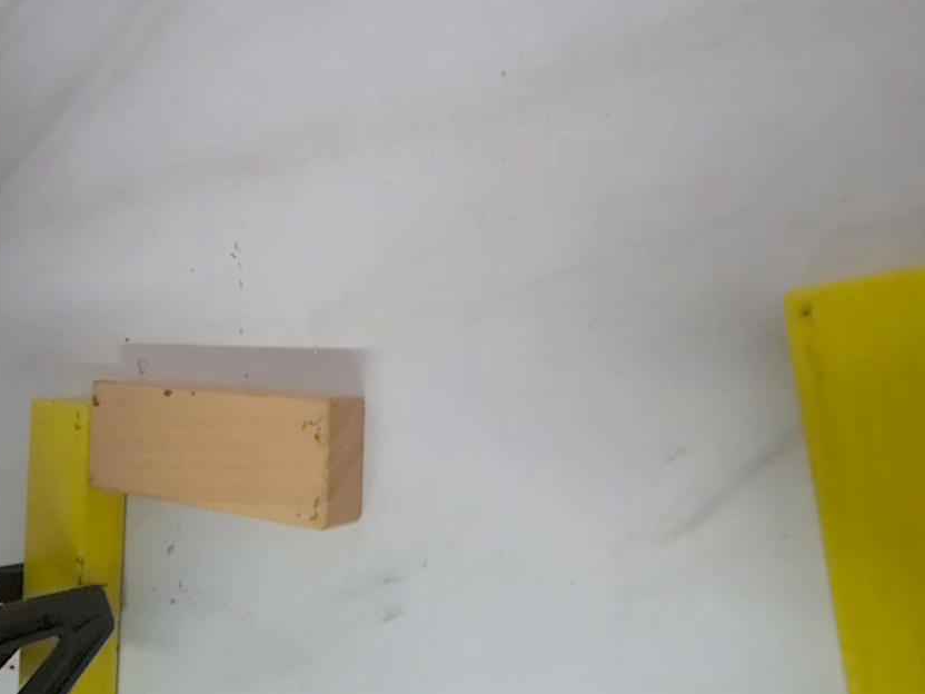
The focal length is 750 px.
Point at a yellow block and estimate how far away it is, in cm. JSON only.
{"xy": [77, 516], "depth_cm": 21.5}
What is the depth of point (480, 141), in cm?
17.1
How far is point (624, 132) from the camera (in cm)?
15.5
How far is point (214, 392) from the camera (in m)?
0.191
